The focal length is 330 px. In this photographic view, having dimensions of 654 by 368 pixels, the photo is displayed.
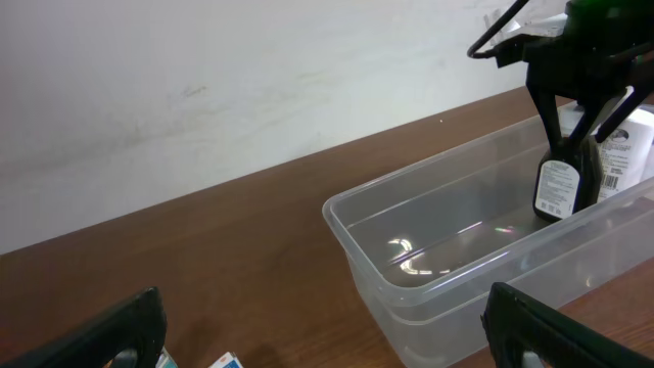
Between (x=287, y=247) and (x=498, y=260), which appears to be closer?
(x=498, y=260)

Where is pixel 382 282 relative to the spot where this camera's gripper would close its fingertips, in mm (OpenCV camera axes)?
(33, 25, 103)

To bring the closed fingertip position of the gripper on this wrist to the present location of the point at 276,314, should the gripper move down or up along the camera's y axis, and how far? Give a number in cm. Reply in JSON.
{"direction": "down", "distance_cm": 9.2}

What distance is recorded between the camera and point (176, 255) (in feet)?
1.47

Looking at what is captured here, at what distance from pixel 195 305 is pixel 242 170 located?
0.31 m

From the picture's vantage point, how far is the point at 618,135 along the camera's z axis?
0.31 meters

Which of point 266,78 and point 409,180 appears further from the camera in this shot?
point 266,78

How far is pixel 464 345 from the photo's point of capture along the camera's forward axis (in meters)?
0.23

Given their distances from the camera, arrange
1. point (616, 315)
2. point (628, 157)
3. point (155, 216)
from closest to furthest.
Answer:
1. point (616, 315)
2. point (628, 157)
3. point (155, 216)

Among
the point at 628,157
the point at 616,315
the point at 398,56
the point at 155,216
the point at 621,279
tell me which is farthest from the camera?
the point at 398,56

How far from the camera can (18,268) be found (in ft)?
1.68

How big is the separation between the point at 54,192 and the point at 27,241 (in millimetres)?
109

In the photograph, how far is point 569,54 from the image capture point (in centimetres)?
24.1

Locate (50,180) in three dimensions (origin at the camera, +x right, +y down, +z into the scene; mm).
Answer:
(-456, -7, 538)

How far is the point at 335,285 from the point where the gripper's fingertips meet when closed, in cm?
25.0

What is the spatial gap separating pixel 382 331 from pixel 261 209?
0.28 meters

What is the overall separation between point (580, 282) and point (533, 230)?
3.60 inches

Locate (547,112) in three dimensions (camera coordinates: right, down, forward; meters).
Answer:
(0.188, -0.062, 0.282)

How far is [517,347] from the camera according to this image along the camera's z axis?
3.19 inches

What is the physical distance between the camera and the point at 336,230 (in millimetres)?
255

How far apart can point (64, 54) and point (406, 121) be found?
0.58 m

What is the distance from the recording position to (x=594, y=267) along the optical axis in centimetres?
25.2

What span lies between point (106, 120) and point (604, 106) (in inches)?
24.74

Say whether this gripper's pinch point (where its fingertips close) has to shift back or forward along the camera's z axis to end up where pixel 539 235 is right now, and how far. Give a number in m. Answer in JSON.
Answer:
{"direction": "forward", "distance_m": 0.108}

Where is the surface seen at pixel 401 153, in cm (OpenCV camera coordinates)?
(12.3, -5.2, 56.1)

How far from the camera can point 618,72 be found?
229 mm

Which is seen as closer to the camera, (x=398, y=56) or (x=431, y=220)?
(x=431, y=220)
